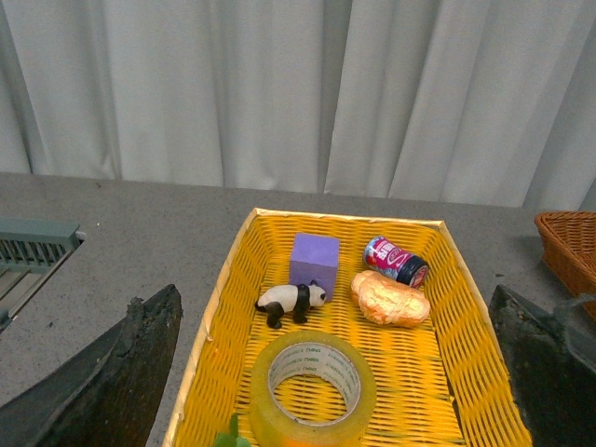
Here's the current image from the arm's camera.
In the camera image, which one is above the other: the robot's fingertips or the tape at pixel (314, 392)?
the robot's fingertips

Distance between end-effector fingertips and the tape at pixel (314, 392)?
approx. 31.4cm

